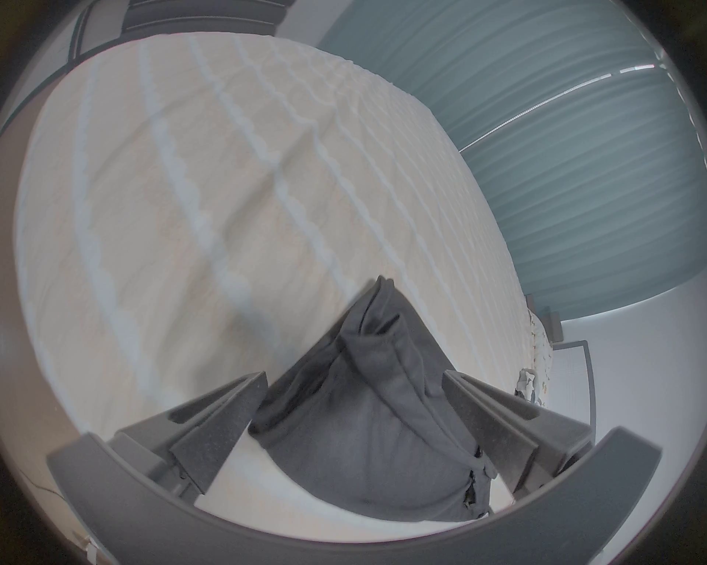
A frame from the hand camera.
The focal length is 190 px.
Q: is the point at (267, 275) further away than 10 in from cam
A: no
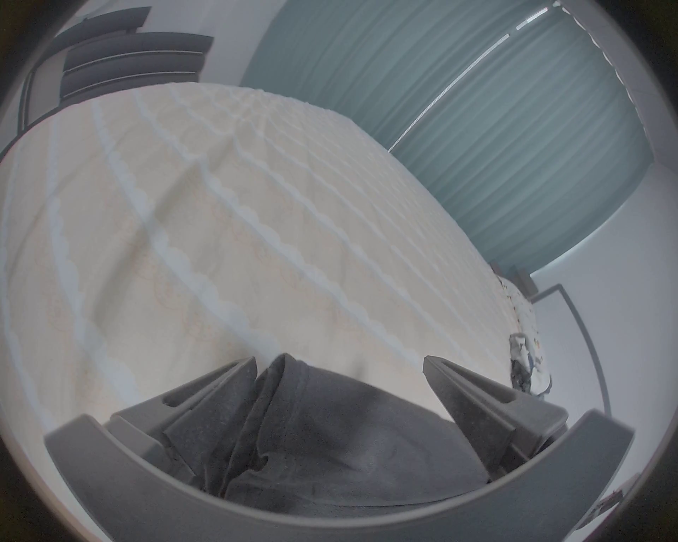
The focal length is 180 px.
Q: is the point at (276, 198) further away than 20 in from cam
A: no
